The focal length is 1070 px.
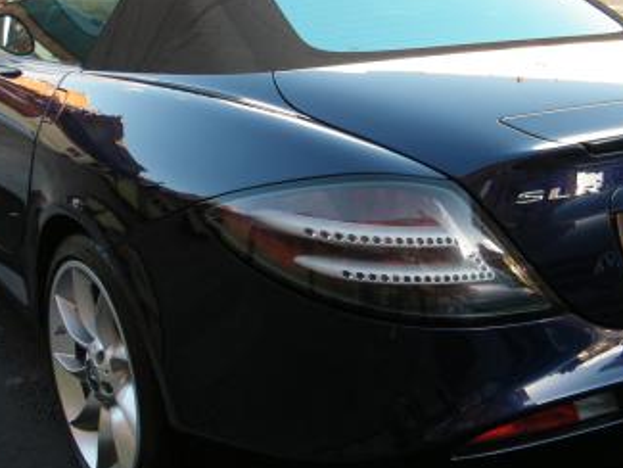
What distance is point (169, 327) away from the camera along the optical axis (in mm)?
2405

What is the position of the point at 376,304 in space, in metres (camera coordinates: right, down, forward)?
(0.13, 0.13, 2.05)

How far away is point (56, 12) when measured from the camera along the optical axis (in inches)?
137

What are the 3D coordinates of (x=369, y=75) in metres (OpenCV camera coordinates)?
(0.14, -0.38, 2.56)

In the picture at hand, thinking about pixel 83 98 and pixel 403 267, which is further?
pixel 83 98

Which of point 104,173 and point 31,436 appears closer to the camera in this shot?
point 104,173

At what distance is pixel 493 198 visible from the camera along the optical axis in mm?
2087

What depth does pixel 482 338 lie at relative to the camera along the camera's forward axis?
2045mm

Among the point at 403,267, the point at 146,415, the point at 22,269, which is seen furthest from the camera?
the point at 22,269

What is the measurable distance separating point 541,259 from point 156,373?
935 mm

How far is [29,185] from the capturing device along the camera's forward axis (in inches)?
122

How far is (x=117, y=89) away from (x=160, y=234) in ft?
1.91

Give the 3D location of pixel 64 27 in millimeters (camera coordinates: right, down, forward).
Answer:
(-777, -647, 3373)

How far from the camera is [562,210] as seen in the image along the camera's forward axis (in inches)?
83.6

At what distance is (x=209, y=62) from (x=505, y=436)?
4.03 ft

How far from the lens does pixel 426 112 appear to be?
7.56 feet

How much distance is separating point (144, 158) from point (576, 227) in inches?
40.5

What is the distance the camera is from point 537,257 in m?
2.10

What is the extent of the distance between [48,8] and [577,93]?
1910 mm

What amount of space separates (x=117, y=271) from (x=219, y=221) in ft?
1.36

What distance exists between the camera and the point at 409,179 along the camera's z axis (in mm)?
2107

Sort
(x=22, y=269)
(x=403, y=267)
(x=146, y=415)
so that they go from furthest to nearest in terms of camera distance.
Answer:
(x=22, y=269) → (x=146, y=415) → (x=403, y=267)
